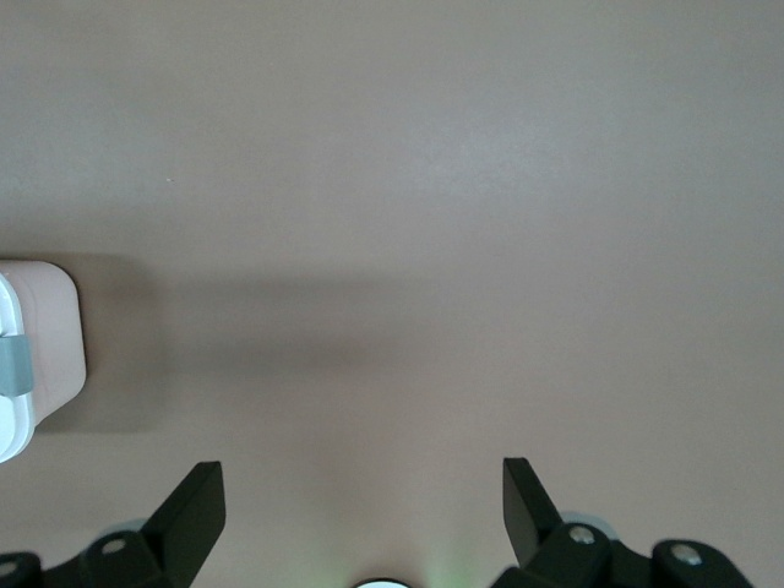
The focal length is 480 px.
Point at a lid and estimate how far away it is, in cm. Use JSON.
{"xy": [17, 415], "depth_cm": 50.7}
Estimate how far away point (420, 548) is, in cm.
69.5
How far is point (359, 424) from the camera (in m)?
0.660
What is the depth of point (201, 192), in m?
0.607
